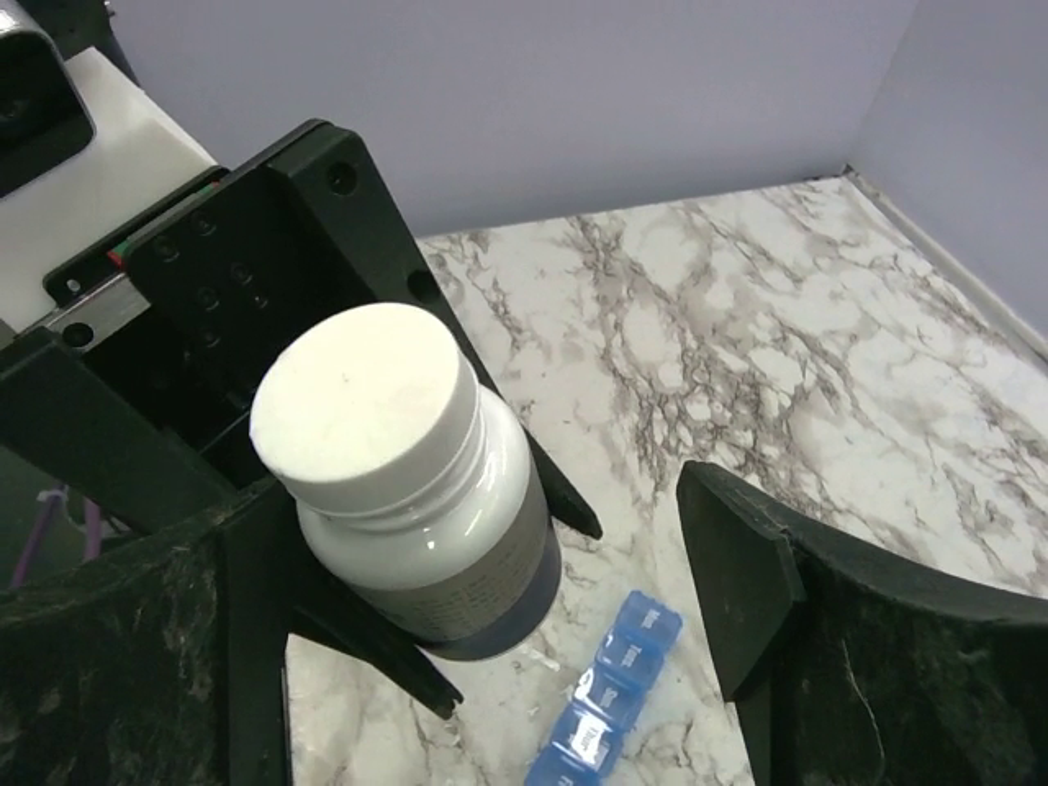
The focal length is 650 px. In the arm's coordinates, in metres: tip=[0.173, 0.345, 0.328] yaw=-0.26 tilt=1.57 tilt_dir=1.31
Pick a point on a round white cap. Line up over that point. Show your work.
Round white cap: pixel (365, 405)
Where the gripper would land: (497, 475)
Offset right in the image ≈ -0.022 m
Offset up in the image ≈ -0.013 m (measured parallel to the ground, though from here the point appears above the landing spot)
Image right, in the arm's axes = (cos(yaw), sin(yaw)) = (cos(-0.26), sin(-0.26)) = (0.966, -0.257)
Image up, in the arm's axes = (-sin(yaw), cos(yaw)) = (0.257, 0.966)
Move = offset right × image right + offset up × image up = -0.022 × (0.966, -0.257) + (-0.013) × (0.257, 0.966) = (-0.025, -0.007) m
Goal = tip + move = (0.173, 0.345) + (-0.025, -0.007) = (0.148, 0.338) m
Length of the move = √((-0.025)² + (-0.007)²) = 0.026 m
Lined up before the move (within 0.02 m)? 0.026 ≥ 0.02, so no
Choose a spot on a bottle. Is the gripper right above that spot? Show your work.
Bottle: pixel (405, 465)
Where the gripper would land: (497, 475)
Offset right in the image ≈ -0.015 m
Offset up in the image ≈ -0.025 m
Image right, in the arm's axes = (cos(yaw), sin(yaw)) = (cos(-0.26), sin(-0.26)) = (0.966, -0.257)
Image up, in the arm's axes = (-sin(yaw), cos(yaw)) = (0.257, 0.966)
Move = offset right × image right + offset up × image up = -0.015 × (0.966, -0.257) + (-0.025) × (0.257, 0.966) = (-0.021, -0.020) m
Goal = tip + move = (0.173, 0.345) + (-0.021, -0.020) = (0.152, 0.325) m
Length of the move = √((-0.021)² + (-0.020)²) = 0.029 m
Lined up (within 0.02 m)? 0.029 ≥ 0.02, so no
